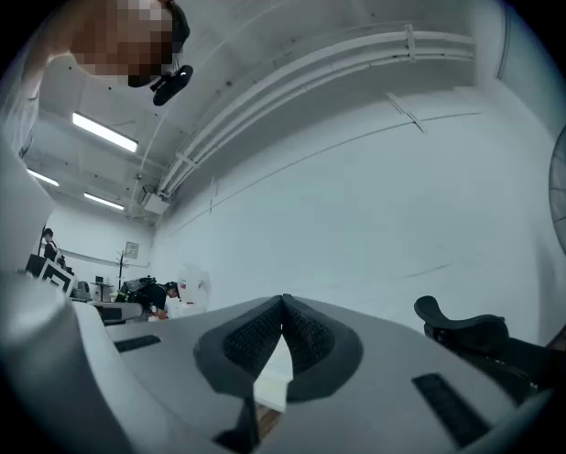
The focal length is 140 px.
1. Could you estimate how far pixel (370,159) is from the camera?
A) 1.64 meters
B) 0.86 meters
B
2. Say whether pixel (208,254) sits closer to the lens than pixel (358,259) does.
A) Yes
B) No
B
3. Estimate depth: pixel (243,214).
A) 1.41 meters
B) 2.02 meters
A
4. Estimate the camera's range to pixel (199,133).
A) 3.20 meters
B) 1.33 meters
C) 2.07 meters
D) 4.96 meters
B
